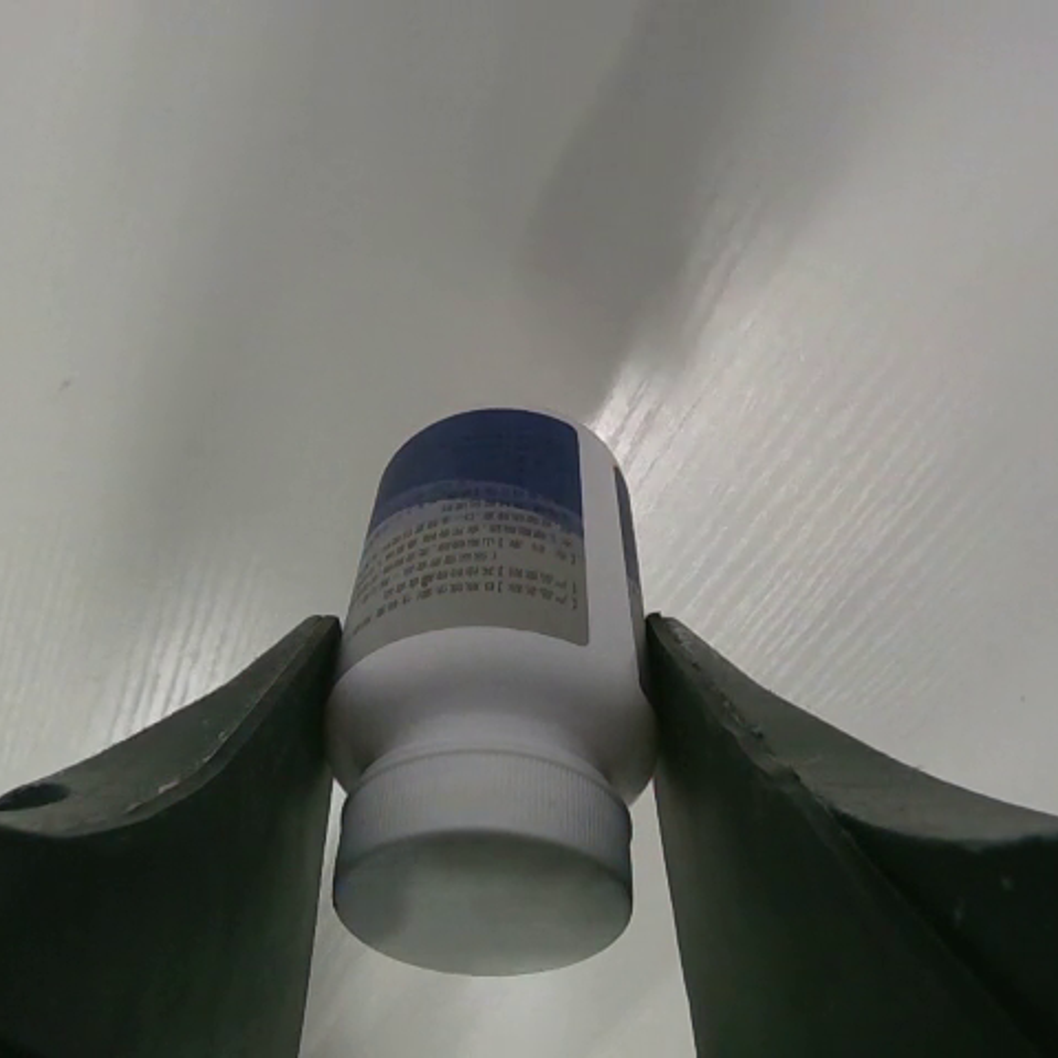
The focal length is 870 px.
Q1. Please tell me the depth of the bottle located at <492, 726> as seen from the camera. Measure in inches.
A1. Maybe 4.2 in.

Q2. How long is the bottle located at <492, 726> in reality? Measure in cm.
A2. Roughly 9.0 cm at its longest.

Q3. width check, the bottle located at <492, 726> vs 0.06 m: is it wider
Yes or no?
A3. No

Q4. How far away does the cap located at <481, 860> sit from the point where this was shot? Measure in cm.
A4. Depth: 10.1 cm.

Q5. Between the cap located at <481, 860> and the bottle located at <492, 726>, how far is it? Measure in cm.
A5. 1.6 cm

